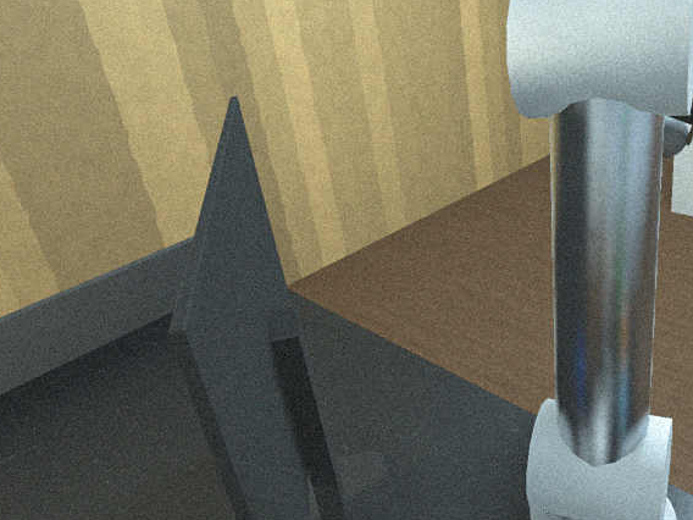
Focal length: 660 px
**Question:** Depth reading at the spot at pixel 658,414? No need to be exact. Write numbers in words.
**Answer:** two thousand forty-four millimetres

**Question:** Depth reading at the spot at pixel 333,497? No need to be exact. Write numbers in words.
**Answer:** six hundred seventy-six millimetres

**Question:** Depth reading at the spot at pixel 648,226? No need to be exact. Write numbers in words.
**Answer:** four hundred eighty-five millimetres

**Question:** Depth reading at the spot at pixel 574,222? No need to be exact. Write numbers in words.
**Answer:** four hundred ninety-five millimetres

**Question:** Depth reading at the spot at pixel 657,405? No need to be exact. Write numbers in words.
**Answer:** two thousand seventy-nine millimetres

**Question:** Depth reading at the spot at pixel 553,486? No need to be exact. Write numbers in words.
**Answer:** five hundred eighty-nine millimetres

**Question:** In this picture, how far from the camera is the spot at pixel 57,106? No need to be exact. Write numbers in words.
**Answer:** two thousand five hundred twenty-six millimetres

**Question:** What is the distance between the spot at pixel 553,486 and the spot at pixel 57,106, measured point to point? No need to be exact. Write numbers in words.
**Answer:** two thousand four hundred twenty-three millimetres

